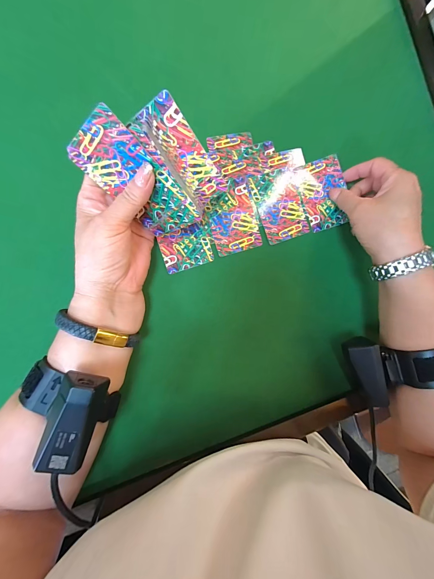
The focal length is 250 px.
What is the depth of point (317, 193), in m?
0.315
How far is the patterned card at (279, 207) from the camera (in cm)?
31.2
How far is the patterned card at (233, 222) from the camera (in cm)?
30.3
